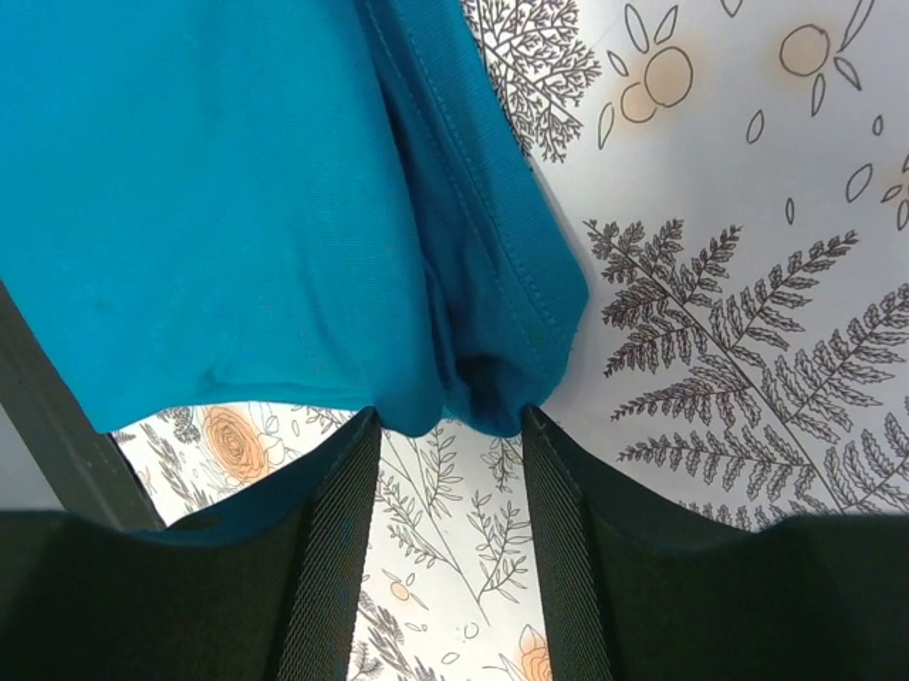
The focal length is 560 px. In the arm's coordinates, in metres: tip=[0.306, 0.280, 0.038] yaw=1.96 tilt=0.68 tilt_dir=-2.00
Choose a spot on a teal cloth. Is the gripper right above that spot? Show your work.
Teal cloth: pixel (270, 199)
Going straight down, the gripper lands at: (449, 418)
Error right in the picture ≈ -0.061 m
Error up in the picture ≈ 0.053 m
Picture right, in the arm's axes = (cos(yaw), sin(yaw)) = (cos(1.96), sin(1.96)) = (-0.379, 0.925)
Picture up, in the arm's axes = (-sin(yaw), cos(yaw)) = (-0.925, -0.379)
Move = error right × picture right + error up × picture up = -0.061 × (-0.379, 0.925) + 0.053 × (-0.925, -0.379) = (-0.026, -0.077) m
Goal = tip + move = (0.306, 0.280) + (-0.026, -0.077) = (0.280, 0.203) m
Length of the move = √((-0.026)² + (-0.077)²) = 0.081 m
Lined up (within 0.02 m)? 0.081 ≥ 0.02, so no
